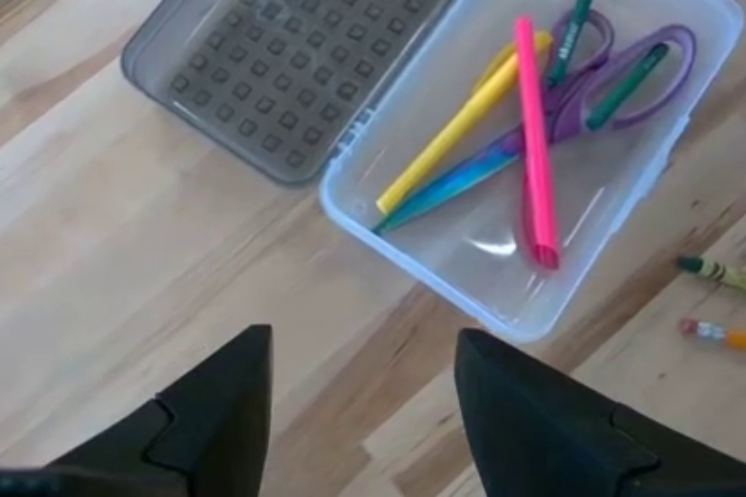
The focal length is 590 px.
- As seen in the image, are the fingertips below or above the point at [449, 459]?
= above
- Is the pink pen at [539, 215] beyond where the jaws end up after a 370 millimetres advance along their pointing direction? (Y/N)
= N
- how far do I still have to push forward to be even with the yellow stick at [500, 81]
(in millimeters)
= 238
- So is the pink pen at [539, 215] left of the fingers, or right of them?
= right
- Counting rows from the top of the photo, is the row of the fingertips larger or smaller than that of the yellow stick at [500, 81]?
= larger
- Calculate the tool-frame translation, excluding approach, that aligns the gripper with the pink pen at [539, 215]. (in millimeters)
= 103 right; 28 down
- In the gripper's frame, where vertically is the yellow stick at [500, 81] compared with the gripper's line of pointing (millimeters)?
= 37 up
